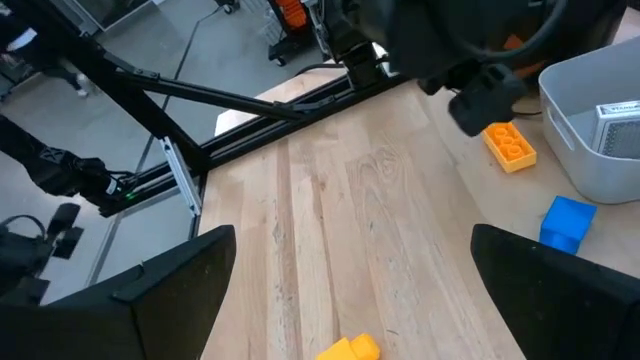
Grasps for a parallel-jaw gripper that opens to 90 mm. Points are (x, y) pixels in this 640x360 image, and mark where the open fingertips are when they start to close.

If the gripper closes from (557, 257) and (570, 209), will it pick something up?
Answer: No

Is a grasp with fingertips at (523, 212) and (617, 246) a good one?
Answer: Yes

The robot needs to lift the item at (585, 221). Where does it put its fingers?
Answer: [[532, 221], [599, 245]]

